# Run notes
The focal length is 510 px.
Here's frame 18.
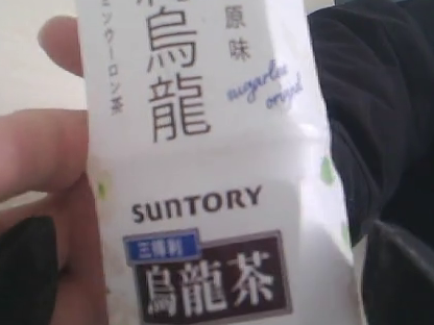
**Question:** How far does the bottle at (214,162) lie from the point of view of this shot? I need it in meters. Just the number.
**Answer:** 0.092

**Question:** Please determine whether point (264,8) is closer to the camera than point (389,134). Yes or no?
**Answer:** yes

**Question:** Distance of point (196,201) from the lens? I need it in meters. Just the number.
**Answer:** 0.092

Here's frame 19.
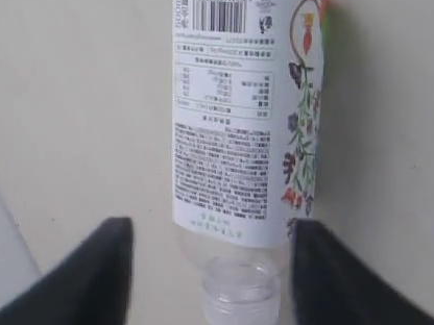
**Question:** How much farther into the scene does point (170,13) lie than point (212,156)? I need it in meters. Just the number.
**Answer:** 0.065

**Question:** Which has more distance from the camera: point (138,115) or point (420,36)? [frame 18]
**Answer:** point (420,36)

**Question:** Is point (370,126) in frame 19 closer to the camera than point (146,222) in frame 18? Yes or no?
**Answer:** no

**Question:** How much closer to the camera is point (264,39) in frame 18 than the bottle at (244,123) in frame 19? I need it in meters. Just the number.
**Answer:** 0.118

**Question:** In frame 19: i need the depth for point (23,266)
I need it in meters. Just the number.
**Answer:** 0.408

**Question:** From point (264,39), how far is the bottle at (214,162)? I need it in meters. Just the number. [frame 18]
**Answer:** 0.025

